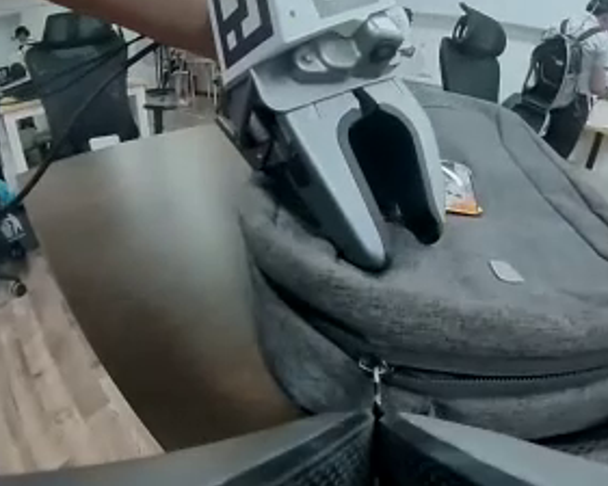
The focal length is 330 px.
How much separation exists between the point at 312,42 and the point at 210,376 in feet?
0.578

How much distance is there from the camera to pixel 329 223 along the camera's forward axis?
18.6cm

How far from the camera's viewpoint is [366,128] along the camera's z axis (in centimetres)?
21.4

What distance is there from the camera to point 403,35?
0.524 ft

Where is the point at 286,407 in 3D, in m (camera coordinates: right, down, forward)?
(-0.010, 0.073, 0.139)

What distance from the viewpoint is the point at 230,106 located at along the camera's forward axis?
0.658 feet

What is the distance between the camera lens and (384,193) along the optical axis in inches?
9.22

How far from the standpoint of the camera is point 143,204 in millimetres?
303

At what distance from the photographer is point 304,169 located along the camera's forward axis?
0.589 ft

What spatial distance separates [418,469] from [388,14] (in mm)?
210

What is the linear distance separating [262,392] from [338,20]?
182mm

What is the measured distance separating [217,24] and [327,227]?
13.5 centimetres

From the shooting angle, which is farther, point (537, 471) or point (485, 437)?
point (485, 437)

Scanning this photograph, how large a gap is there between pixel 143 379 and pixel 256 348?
58 mm

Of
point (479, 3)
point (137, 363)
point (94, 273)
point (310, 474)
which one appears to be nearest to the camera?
point (310, 474)

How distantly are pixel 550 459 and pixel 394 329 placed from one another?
0.072 m

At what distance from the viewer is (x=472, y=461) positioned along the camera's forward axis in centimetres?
6.3

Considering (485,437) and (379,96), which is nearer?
(485,437)

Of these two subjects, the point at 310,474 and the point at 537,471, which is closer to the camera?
the point at 537,471

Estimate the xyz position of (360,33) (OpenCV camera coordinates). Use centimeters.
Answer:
(2.6, -11.4, 15.9)

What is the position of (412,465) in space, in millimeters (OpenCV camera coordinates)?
(28, 65, 79)

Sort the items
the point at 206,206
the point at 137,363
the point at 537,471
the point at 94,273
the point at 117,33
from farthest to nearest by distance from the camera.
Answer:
1. the point at 117,33
2. the point at 206,206
3. the point at 94,273
4. the point at 137,363
5. the point at 537,471

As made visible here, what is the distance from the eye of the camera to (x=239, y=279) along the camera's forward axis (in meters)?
0.213
